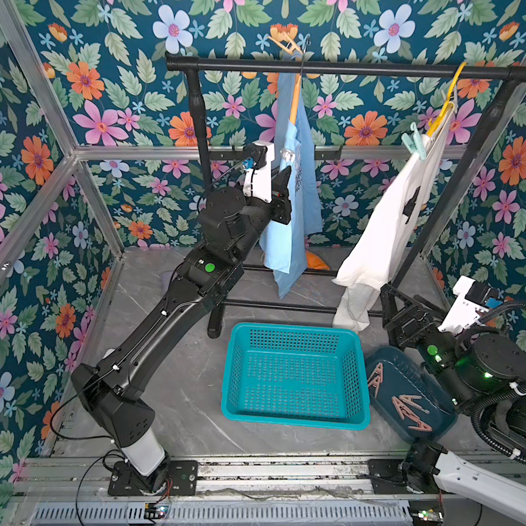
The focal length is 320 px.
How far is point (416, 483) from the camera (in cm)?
66.0
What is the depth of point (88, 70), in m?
0.793
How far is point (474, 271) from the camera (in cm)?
100.9
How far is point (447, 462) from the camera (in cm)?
63.2
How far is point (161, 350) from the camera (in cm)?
45.6
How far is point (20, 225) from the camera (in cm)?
73.8
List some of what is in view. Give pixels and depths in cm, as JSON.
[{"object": "dark teal clothespin tray", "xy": [399, 385], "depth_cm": 89.0}, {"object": "teal basket under shirt", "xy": [315, 380], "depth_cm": 90.2}]
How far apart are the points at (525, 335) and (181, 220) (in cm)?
108.3
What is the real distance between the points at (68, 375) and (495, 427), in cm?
102.9
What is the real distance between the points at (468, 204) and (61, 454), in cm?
136.7
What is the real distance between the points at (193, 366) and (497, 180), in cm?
101.6
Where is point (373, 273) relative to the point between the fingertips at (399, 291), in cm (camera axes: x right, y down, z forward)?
0.7, -3.5, 14.4
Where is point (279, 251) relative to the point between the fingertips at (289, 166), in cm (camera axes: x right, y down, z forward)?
-1.3, 15.1, 6.6
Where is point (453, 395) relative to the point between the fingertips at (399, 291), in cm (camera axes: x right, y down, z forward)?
1.9, 14.1, -12.9
